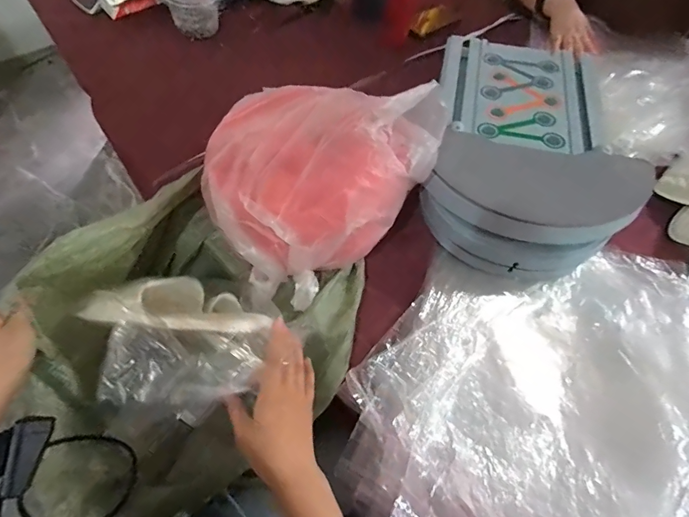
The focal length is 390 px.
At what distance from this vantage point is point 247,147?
0.46 m

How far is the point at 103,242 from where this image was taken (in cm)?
48.5

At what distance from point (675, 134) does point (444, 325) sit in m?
0.56

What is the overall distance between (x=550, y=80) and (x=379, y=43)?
0.37m

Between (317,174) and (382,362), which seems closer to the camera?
(317,174)

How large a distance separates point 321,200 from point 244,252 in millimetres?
127

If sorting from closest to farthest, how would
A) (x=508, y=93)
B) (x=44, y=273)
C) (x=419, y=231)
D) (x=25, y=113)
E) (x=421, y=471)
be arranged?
1. (x=421, y=471)
2. (x=44, y=273)
3. (x=419, y=231)
4. (x=508, y=93)
5. (x=25, y=113)

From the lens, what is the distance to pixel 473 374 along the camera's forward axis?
47.1 cm

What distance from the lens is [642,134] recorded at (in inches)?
26.60

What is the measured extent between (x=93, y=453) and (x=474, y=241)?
562mm

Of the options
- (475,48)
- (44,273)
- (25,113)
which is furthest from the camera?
(25,113)

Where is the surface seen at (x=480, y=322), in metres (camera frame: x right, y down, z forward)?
(0.176, 0.083, 0.510)

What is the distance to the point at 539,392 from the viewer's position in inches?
18.53

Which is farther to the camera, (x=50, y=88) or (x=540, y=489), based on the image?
(x=50, y=88)

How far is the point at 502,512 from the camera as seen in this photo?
1.285ft

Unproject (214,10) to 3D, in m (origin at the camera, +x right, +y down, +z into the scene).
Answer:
(-0.278, -0.531, 0.844)

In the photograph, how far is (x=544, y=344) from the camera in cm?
51.1

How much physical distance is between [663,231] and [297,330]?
0.62m

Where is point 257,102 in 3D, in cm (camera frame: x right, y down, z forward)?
(-13.1, -23.4, 59.3)

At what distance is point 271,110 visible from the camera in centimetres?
54.8

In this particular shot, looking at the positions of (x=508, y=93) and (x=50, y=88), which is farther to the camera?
(x=50, y=88)

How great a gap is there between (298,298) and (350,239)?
0.344ft

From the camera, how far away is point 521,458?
42.6 cm
